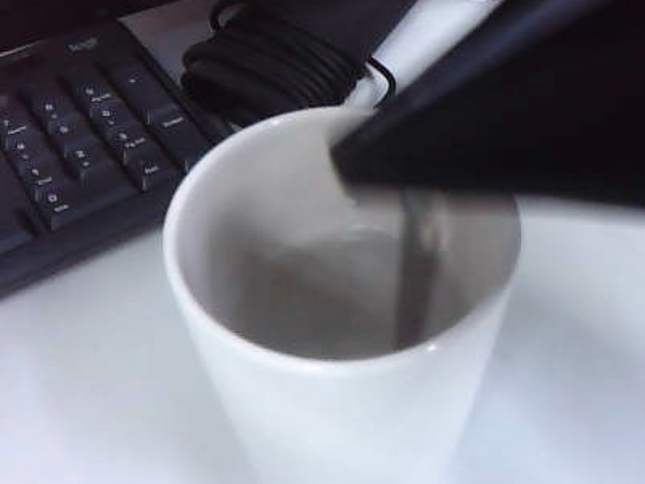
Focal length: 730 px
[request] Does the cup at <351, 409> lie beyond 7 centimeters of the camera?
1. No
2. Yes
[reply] 2
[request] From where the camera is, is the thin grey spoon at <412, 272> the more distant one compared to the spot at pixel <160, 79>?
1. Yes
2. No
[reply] 2
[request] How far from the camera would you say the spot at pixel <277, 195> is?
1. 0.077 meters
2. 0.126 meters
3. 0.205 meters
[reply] 3
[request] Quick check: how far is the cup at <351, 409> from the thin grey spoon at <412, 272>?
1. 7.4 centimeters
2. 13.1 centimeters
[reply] 1
